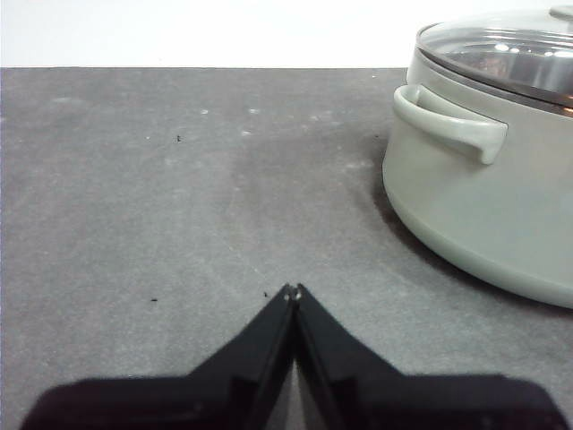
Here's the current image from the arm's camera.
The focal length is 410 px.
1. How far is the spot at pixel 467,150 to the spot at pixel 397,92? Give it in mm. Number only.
56
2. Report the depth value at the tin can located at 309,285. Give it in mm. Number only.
No tin can visible
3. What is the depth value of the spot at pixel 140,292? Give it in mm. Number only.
274
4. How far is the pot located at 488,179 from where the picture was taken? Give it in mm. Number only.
239
